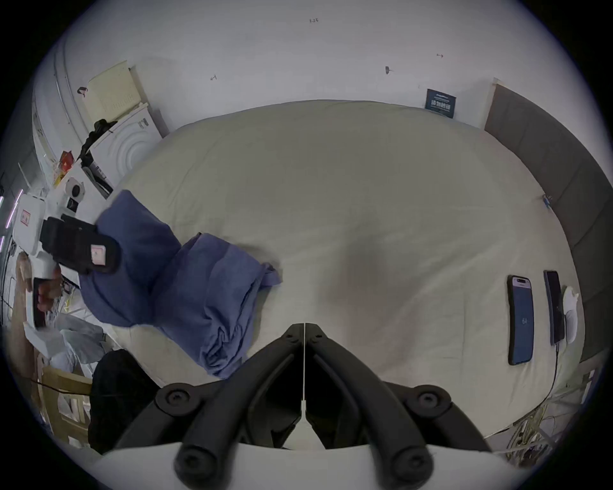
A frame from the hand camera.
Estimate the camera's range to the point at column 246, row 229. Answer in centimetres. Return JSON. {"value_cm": 28.7}
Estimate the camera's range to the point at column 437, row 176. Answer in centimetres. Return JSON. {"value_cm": 30.7}
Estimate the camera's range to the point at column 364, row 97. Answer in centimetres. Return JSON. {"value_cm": 70.7}
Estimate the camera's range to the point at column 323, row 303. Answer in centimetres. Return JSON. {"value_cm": 21.1}
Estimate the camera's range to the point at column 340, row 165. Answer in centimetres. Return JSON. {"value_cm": 35.2}
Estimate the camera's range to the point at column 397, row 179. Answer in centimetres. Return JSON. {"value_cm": 31.1}
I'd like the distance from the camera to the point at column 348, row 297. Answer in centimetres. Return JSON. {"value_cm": 21.1}
